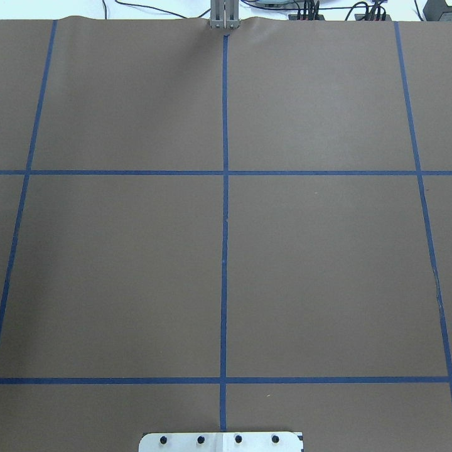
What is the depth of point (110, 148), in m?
0.922
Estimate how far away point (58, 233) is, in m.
0.854
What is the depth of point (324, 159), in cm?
91.3
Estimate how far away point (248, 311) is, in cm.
79.9
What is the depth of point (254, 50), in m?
1.017
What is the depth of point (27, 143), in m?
0.923
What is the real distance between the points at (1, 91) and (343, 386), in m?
0.939
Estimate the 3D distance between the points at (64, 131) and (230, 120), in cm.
35.5
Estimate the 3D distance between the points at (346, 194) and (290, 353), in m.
0.340
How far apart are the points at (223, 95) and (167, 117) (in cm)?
13.5
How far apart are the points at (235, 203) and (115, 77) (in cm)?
41.1
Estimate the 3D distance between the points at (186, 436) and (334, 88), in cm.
77.0
